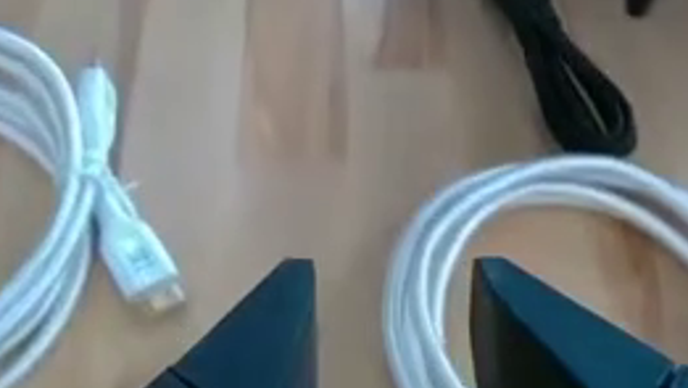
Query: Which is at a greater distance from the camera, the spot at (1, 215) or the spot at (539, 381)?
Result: As for the spot at (1, 215) and the spot at (539, 381), the farther away is the spot at (1, 215).
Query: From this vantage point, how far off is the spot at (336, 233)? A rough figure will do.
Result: In camera coordinates, the spot at (336, 233) has a depth of 12 inches.
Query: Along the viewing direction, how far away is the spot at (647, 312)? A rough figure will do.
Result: The spot at (647, 312) has a depth from the camera of 12 inches.
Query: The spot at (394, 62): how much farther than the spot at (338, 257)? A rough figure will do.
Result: Relative to the camera, the spot at (394, 62) is deeper than the spot at (338, 257) by 2 inches.
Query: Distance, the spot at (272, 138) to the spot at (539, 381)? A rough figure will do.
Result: Measured in 3D, the distance from the spot at (272, 138) to the spot at (539, 381) is 10 inches.
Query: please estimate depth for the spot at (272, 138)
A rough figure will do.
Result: From the look of it, the spot at (272, 138) is 13 inches from the camera.
